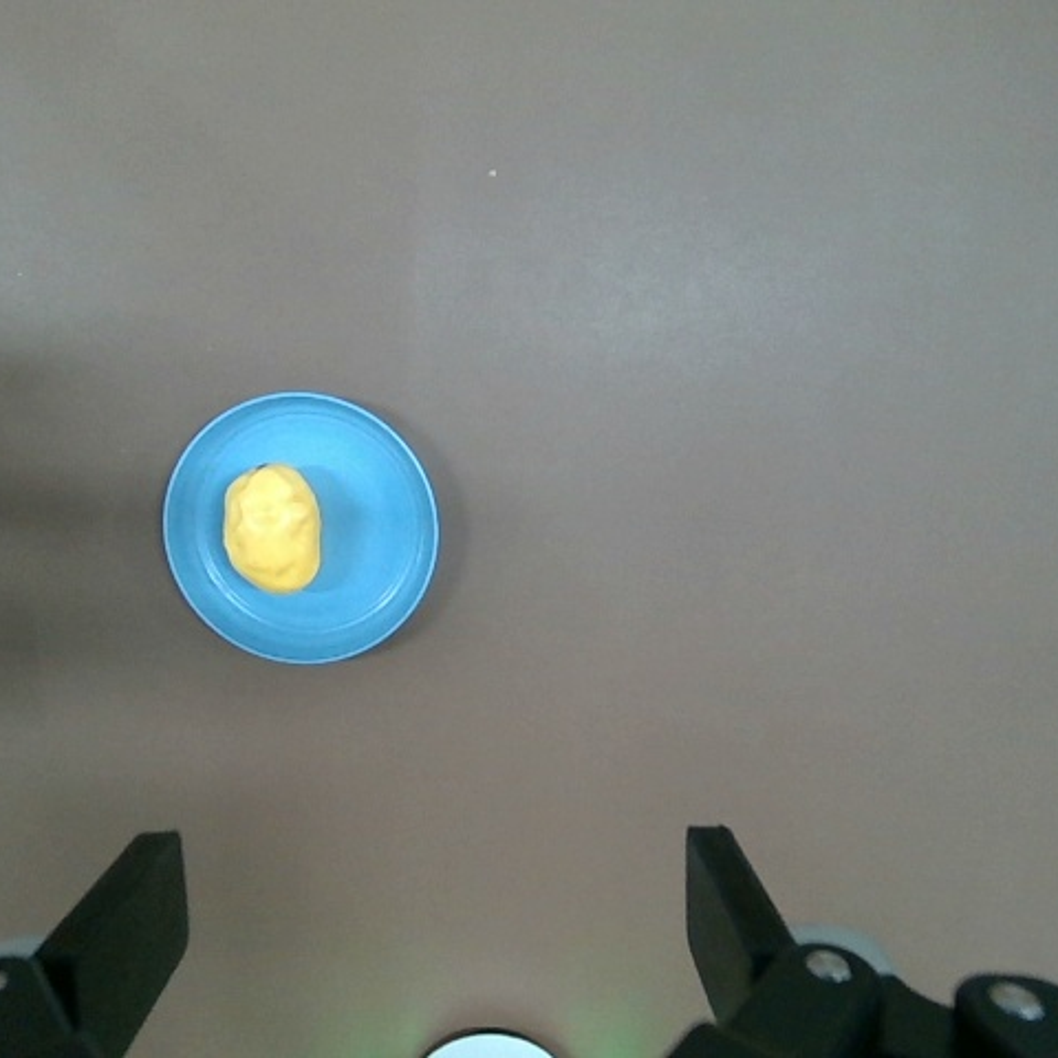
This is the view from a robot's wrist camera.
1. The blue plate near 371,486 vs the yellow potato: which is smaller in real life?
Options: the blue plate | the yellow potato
the yellow potato
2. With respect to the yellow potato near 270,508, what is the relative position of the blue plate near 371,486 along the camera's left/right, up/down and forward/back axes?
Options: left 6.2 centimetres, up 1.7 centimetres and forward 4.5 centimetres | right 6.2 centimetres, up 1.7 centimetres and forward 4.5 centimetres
right 6.2 centimetres, up 1.7 centimetres and forward 4.5 centimetres
